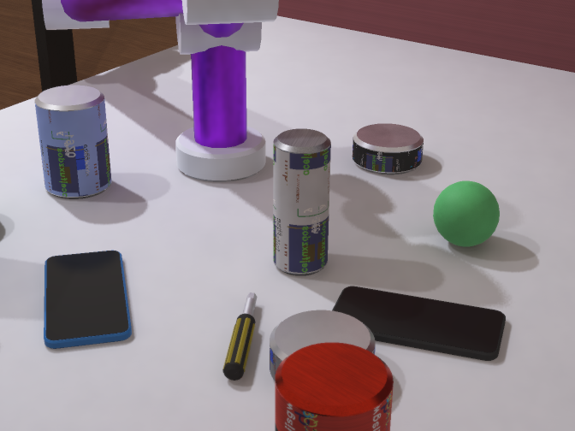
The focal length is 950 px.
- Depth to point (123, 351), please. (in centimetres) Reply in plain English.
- Along the camera's viewing axis, point (123, 351) is 79.9 cm out.
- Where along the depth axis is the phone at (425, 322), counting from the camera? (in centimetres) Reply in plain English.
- Looking through the camera, the phone at (425, 322) is about 82.5 cm away.
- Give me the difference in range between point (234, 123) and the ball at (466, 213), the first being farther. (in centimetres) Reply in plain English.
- Behind the ball at (466, 213), at a greater camera distance, sits point (234, 123), by 16.8 cm.
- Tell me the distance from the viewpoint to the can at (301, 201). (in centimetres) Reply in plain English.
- The estimated depth of the can at (301, 201) from the camera is 87.1 cm.
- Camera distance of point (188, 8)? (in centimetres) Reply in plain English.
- Looking through the camera, point (188, 8) is about 90.3 cm away.
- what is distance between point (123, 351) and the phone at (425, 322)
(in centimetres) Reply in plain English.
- As the crow flies, point (123, 351) to the phone at (425, 322) is 26.0 cm.
